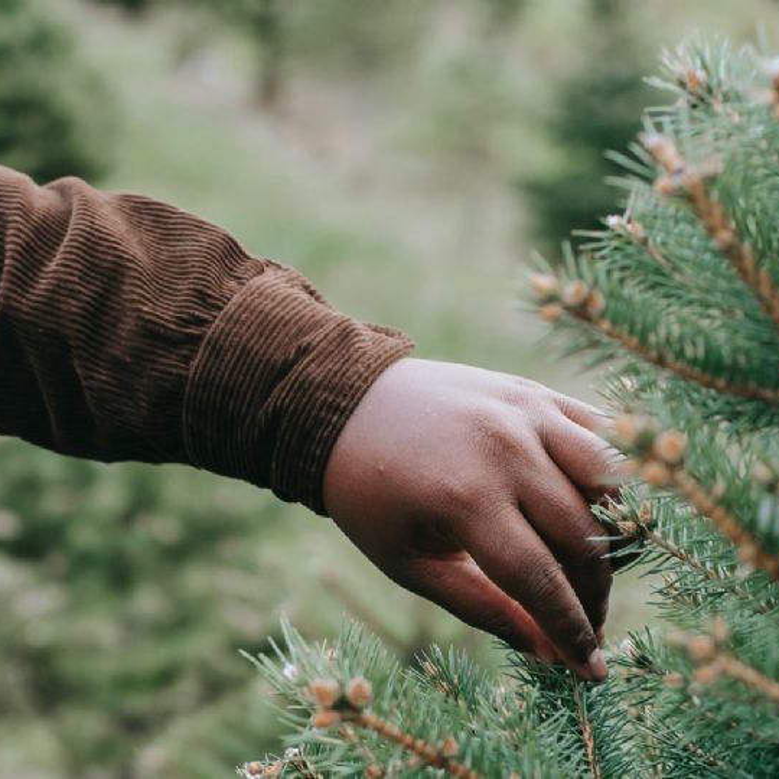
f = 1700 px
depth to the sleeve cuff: 79.9 cm
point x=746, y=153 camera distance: 61.4 cm
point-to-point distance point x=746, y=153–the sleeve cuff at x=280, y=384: 26.6 cm
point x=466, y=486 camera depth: 75.0 cm
